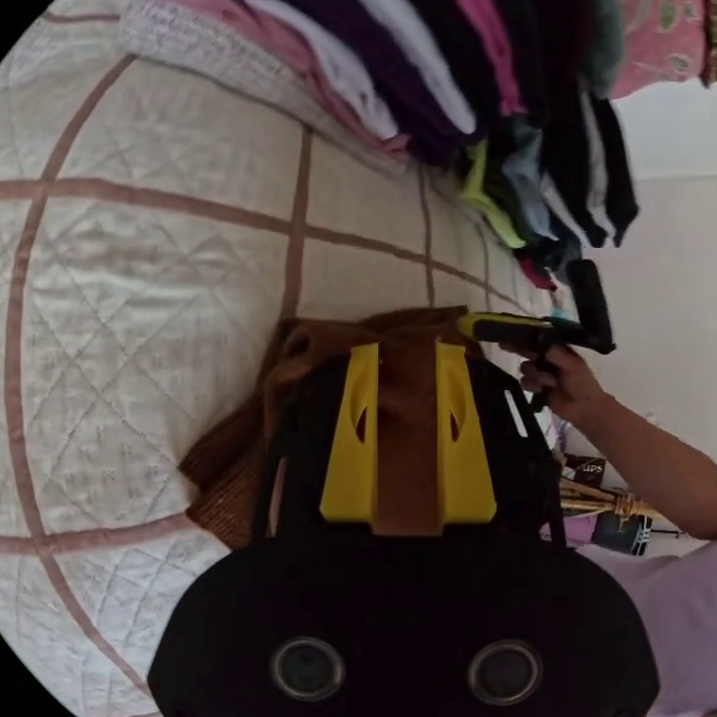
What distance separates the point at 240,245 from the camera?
0.698ft

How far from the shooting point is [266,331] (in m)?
0.232

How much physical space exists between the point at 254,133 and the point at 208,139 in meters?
0.049

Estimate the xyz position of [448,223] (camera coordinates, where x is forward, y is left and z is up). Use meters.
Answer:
(0.453, -0.161, 0.249)

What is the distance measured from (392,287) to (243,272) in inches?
7.42

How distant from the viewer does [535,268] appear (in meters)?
0.729

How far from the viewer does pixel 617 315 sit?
152.7 centimetres

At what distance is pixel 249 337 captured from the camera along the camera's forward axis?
0.222 metres

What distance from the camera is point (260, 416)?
21.5cm

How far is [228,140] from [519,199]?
0.448 m

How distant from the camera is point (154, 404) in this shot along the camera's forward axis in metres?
0.171

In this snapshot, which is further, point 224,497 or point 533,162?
point 533,162

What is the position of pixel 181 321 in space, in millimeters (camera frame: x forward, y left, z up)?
(185, 133, 26)

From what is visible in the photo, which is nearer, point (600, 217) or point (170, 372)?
point (170, 372)

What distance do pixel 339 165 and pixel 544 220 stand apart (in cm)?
43.0

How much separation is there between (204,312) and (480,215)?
61.8 centimetres

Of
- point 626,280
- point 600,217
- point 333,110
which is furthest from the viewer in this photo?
point 626,280

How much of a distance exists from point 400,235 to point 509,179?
20.9 cm

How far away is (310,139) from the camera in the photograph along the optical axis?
256 millimetres

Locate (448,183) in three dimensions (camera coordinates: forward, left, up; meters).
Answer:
(0.437, -0.160, 0.331)

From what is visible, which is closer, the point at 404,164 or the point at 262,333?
the point at 262,333

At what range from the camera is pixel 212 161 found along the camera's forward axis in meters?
0.186

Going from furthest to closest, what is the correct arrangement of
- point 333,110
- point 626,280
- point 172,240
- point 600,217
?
point 626,280 → point 600,217 → point 333,110 → point 172,240
